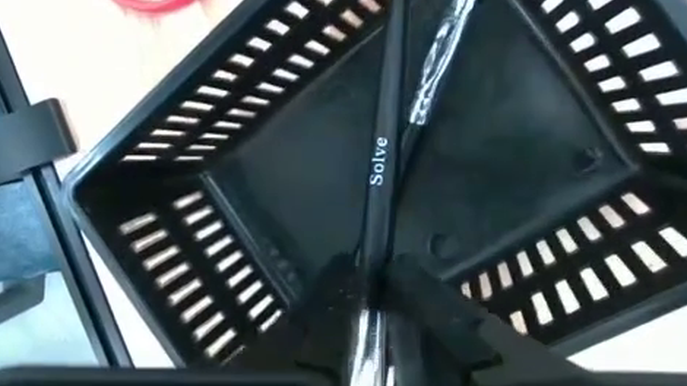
What's the depth of the point at (x=256, y=361) in this frame (cm)? Roughly is fine. It's roughly 6 cm from the lens.
is the point at (x=179, y=260) nearer to camera compared to the point at (x=103, y=132)
Write 1 for yes and 0 for no. 1
Is the camera more than 9.2 cm away from the point at (x=505, y=176)? Write 1 for yes and 0 for no. 1
